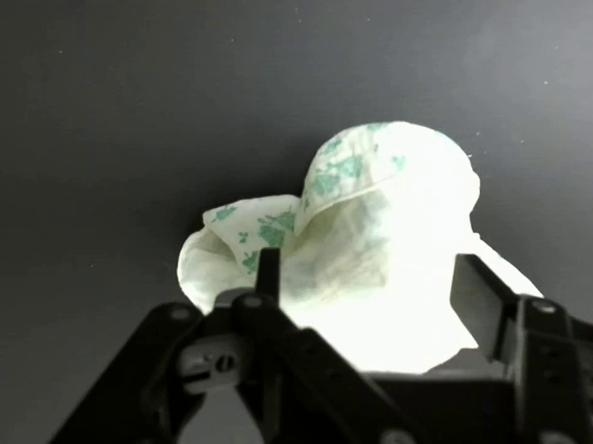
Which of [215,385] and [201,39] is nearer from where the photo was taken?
[215,385]

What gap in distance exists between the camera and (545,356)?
9.4 cm

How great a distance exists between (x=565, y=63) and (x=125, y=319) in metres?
0.302

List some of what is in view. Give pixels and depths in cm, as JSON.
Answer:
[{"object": "cloth", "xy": [414, 246], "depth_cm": 17.8}]

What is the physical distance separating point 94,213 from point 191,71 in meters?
0.108

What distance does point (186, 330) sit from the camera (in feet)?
0.351

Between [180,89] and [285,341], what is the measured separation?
0.197 meters

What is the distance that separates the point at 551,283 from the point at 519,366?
0.692 ft

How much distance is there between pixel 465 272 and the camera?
0.159 meters

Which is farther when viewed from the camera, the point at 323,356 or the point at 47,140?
the point at 47,140

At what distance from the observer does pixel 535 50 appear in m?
0.238

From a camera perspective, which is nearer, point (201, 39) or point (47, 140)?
point (201, 39)

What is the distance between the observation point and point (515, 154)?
0.254 meters

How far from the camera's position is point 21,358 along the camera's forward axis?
1.046ft

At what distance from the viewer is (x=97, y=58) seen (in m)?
0.252

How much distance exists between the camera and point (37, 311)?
30.6cm

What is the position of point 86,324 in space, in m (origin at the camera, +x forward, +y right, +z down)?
(0.307, -0.144, 0.070)

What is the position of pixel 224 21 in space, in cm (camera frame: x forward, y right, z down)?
(24.2, -3.9, -10.8)
